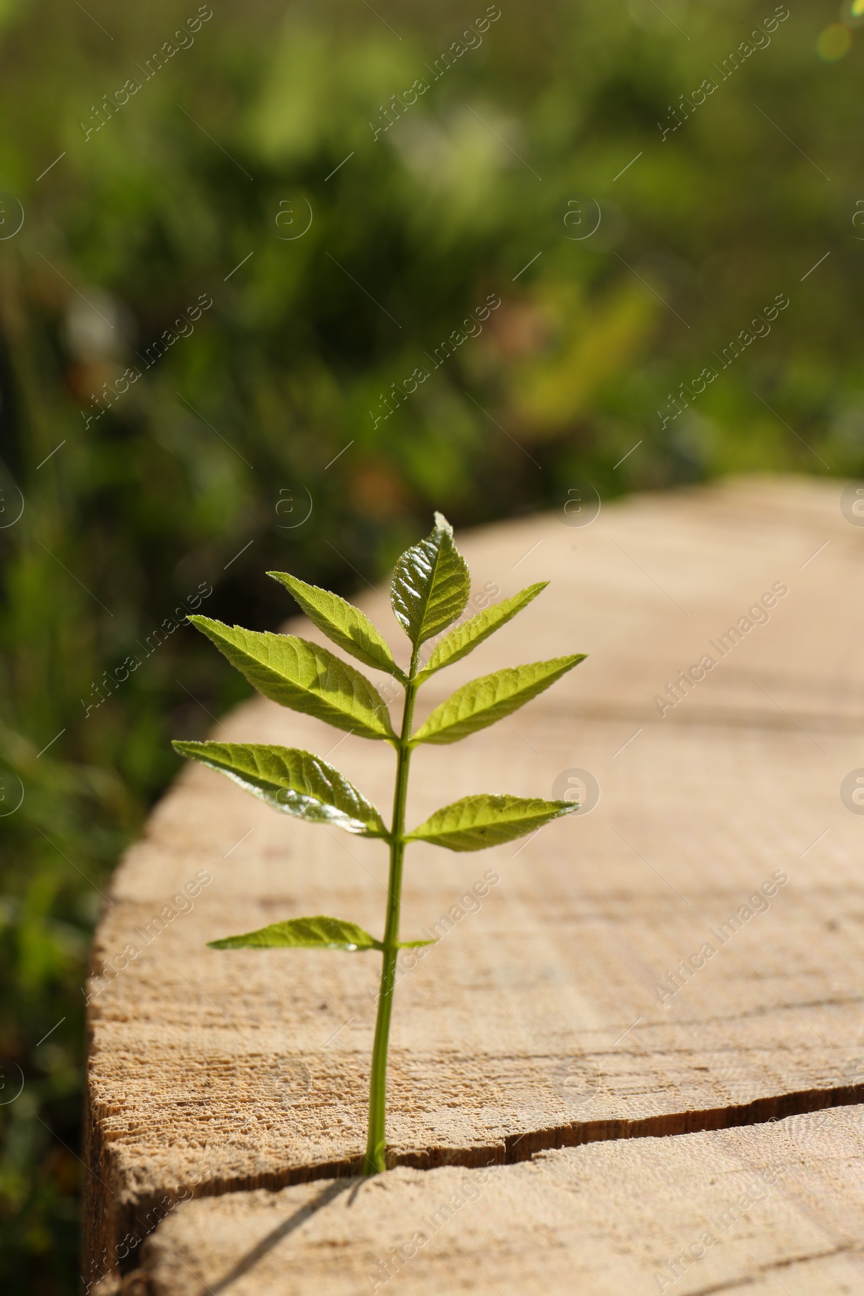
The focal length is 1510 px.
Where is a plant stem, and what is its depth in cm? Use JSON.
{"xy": [390, 944], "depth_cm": 26.8}
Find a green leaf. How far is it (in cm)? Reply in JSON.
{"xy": [290, 782], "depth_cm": 26.5}
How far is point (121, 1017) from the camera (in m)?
0.33
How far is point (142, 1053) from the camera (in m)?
0.32
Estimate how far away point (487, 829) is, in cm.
26.9
